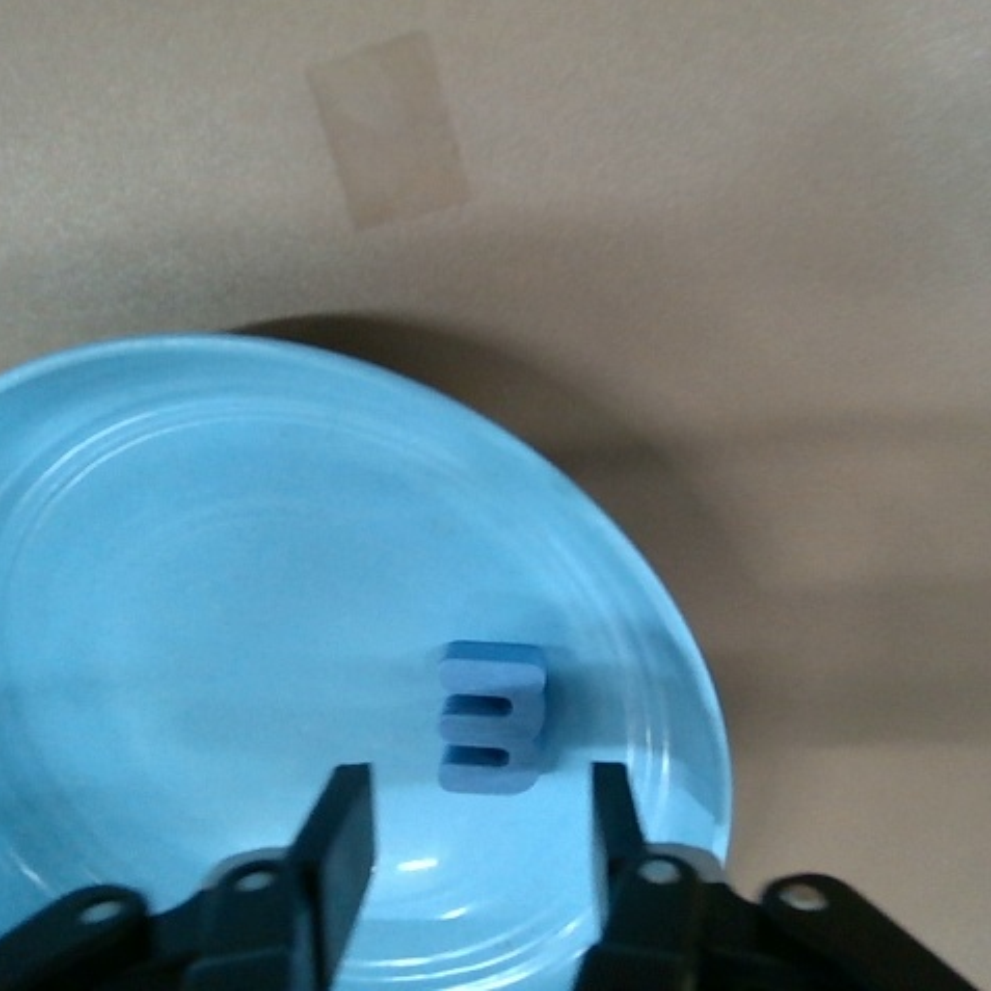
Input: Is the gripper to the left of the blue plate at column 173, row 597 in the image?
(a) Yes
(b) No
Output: b
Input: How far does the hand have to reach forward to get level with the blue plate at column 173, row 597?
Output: 0.9 inches
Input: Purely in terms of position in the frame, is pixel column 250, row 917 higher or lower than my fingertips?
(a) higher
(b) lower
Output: b
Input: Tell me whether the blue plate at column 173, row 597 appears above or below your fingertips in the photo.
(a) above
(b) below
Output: a
